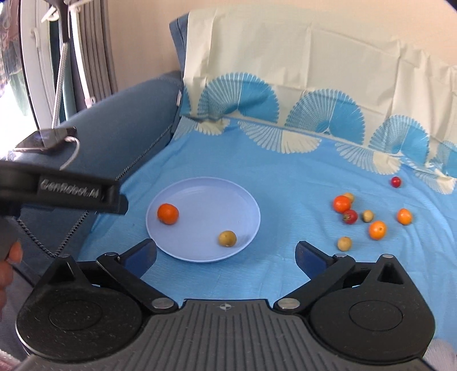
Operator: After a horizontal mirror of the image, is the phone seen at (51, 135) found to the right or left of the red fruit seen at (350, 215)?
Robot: right
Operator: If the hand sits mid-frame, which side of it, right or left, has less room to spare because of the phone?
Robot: left
